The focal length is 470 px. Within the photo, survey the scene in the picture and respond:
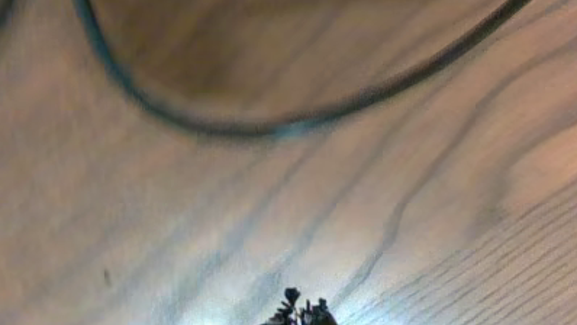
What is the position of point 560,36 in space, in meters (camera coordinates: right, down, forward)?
(0.089, -0.041, 0.156)

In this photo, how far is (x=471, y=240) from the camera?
0.166 metres

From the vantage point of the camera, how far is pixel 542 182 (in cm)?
16.4

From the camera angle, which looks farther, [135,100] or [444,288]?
[444,288]

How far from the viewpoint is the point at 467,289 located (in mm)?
169

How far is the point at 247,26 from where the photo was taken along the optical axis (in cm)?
14.7

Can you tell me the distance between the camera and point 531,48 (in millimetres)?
155

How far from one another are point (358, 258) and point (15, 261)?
0.116 metres

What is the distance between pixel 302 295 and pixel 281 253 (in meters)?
0.018

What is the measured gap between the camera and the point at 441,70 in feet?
0.506

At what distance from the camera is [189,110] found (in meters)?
0.150

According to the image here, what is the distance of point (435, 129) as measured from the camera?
0.517 ft

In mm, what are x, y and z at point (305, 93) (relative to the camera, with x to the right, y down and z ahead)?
(5, -22, 152)

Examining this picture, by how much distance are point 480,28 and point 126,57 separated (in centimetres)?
11.2

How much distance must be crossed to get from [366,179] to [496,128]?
47 millimetres

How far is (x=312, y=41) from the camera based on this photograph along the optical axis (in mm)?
149

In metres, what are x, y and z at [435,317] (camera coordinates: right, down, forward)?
(0.054, 0.057, 0.171)

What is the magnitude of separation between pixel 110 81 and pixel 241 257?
0.071 m

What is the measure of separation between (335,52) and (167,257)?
8.7 centimetres
